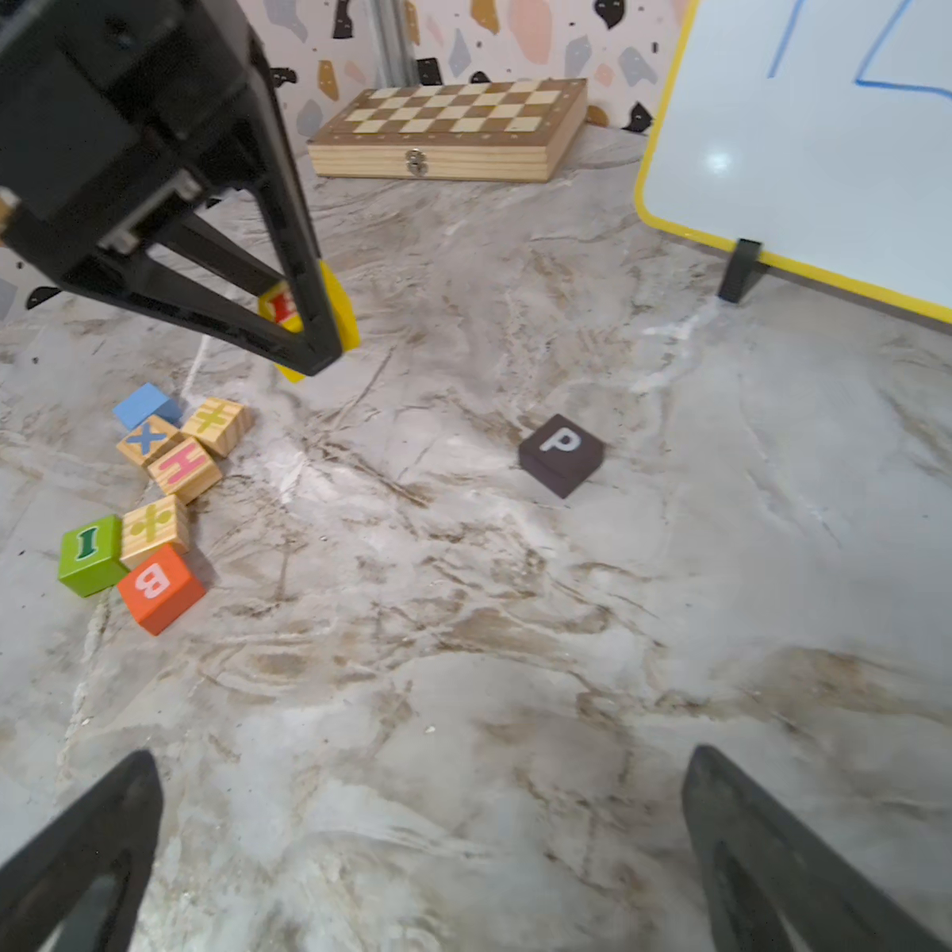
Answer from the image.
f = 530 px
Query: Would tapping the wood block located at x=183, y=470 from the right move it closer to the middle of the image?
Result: no
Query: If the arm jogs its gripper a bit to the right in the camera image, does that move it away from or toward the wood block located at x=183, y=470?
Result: away from
